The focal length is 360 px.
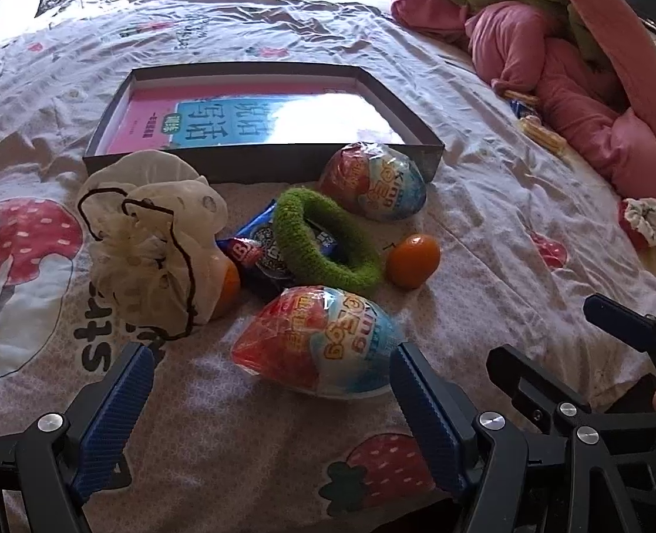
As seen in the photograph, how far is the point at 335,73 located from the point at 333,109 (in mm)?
96

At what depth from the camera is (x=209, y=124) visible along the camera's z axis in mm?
327

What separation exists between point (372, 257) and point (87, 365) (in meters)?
0.180

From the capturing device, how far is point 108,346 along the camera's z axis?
16.6 cm

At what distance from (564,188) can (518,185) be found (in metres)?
0.077

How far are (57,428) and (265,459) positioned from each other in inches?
4.55

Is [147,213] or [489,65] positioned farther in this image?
[489,65]

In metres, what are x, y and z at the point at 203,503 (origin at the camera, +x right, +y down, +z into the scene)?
(-0.055, 0.117, 0.141)

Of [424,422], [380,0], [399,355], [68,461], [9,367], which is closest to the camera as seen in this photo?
[68,461]

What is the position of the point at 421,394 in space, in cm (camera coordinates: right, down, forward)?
(2.7, 3.6, 9.5)

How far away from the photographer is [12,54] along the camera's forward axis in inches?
15.71

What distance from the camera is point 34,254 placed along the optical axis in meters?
0.180

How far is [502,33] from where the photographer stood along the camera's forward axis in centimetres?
61.9

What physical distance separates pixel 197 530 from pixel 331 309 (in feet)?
0.428

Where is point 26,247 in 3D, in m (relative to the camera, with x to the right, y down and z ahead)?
(-0.199, -0.011, 0.180)

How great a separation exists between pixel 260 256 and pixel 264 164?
0.304ft

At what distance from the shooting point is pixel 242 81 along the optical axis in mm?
412

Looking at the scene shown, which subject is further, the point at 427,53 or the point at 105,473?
the point at 427,53

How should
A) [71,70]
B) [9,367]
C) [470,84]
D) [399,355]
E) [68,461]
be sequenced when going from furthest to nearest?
[470,84] → [71,70] → [9,367] → [399,355] → [68,461]

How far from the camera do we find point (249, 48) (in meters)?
0.517

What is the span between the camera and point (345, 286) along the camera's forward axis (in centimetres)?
19.9

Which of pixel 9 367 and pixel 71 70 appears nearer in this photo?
pixel 9 367

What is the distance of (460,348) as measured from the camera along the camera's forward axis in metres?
0.212
